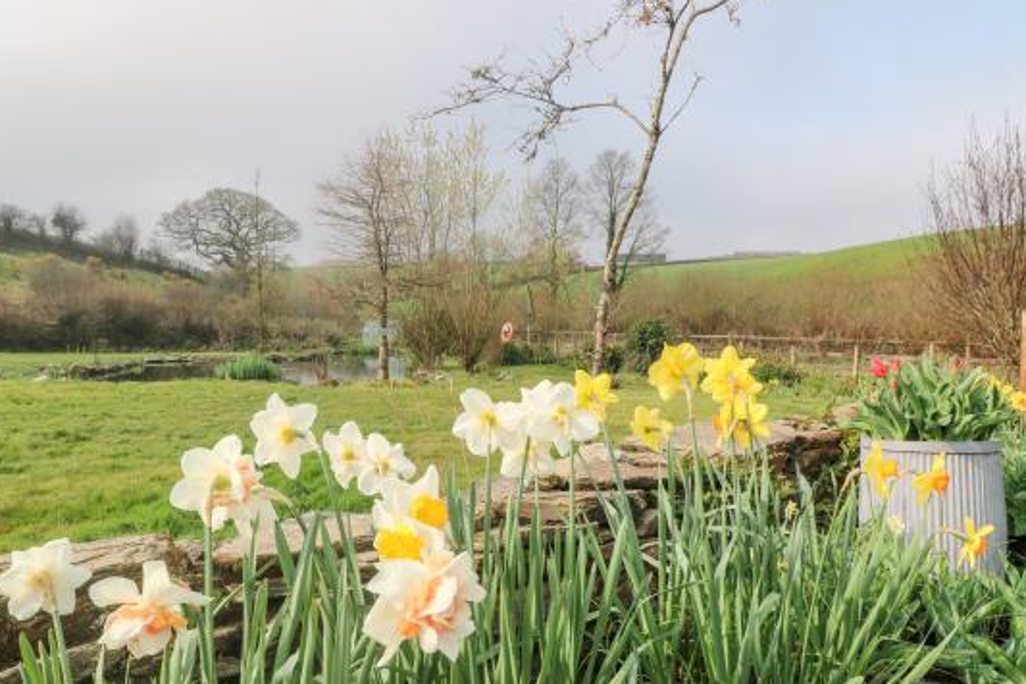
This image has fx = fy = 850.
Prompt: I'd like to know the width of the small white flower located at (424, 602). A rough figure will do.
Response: 0.10 meters

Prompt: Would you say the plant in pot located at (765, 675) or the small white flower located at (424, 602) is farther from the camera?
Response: The plant in pot

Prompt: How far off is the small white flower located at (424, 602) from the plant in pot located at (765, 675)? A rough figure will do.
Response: 0.60 meters

